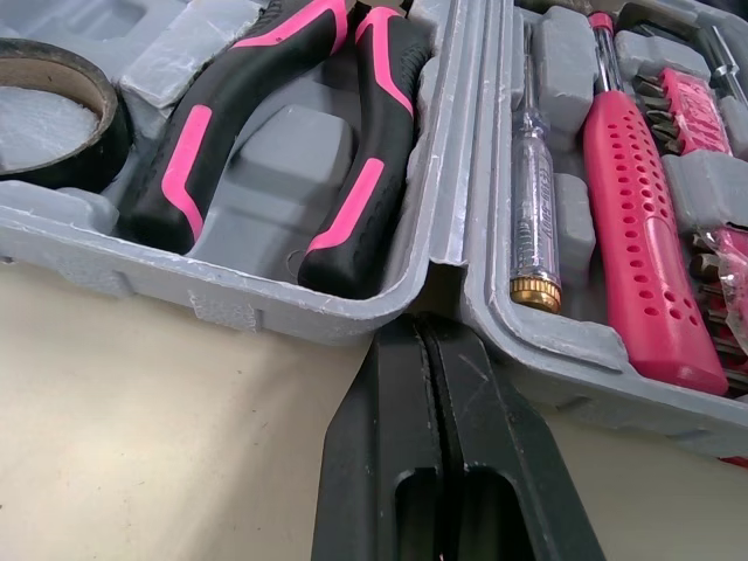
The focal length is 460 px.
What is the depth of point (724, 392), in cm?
9.0
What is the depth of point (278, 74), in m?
0.115
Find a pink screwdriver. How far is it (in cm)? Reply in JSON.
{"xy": [649, 234], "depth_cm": 10.7}
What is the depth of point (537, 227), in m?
0.101
